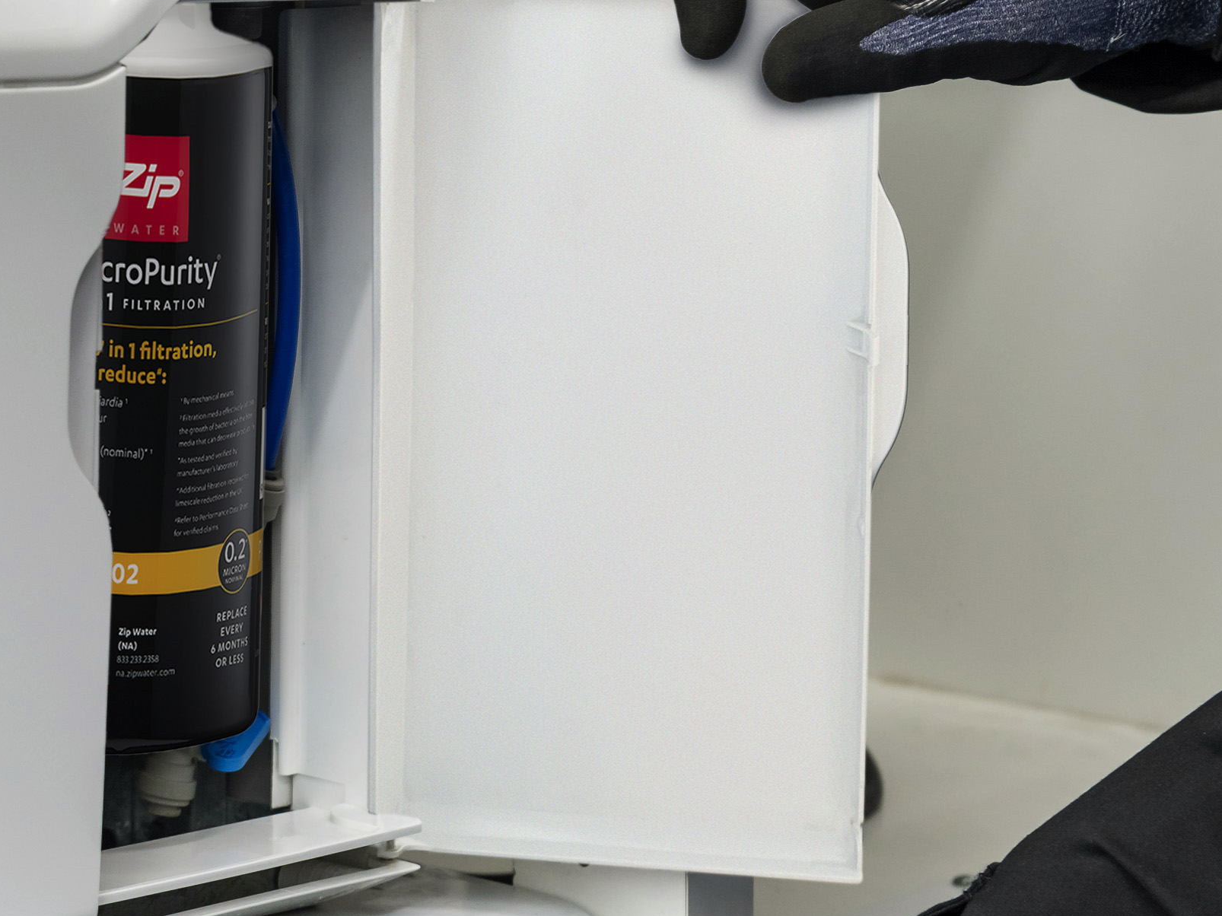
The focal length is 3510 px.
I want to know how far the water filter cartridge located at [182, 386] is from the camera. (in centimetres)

Around 106.7 centimetres.

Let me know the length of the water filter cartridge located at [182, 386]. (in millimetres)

About 226 millimetres.

